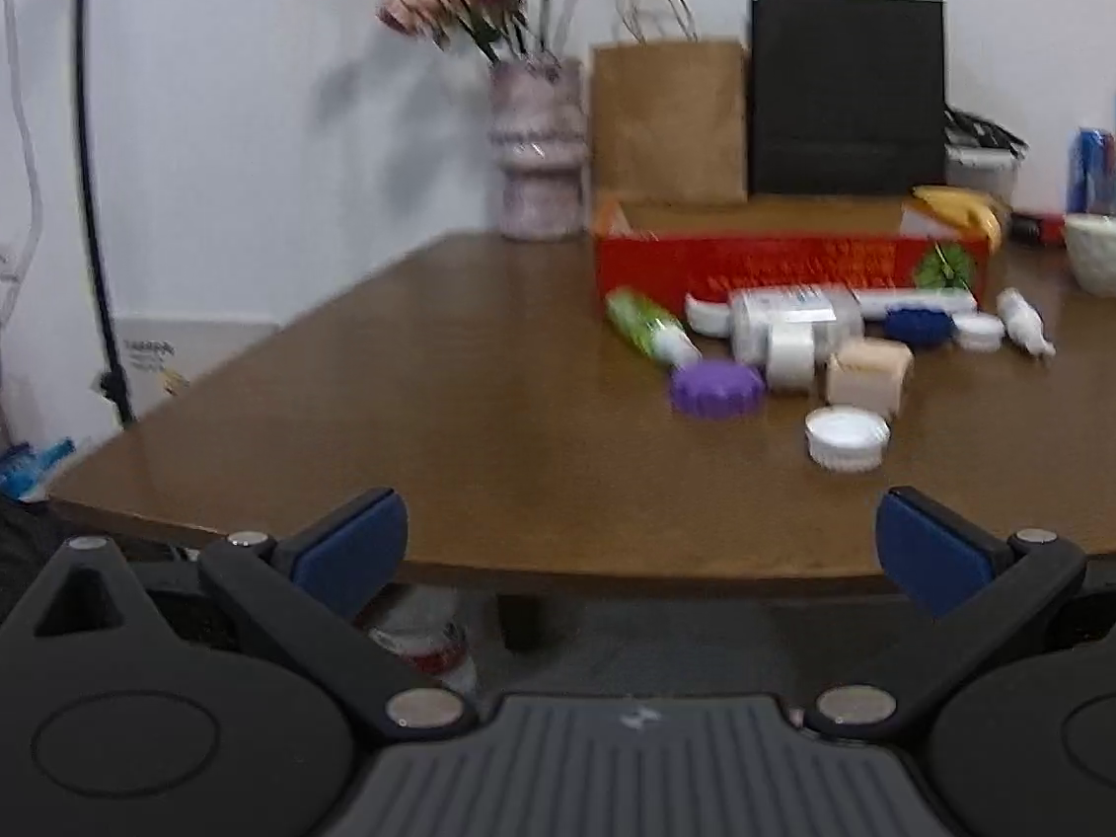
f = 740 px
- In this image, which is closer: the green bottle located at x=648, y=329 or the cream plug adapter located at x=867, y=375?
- the cream plug adapter
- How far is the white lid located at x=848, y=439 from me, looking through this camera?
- 34.1 cm
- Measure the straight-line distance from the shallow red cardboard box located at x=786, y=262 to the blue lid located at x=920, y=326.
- 11.9 cm
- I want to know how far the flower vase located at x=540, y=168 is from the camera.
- 91.8 cm
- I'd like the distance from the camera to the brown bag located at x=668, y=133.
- 94.1 cm
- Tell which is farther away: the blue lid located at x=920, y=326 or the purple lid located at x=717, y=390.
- the blue lid
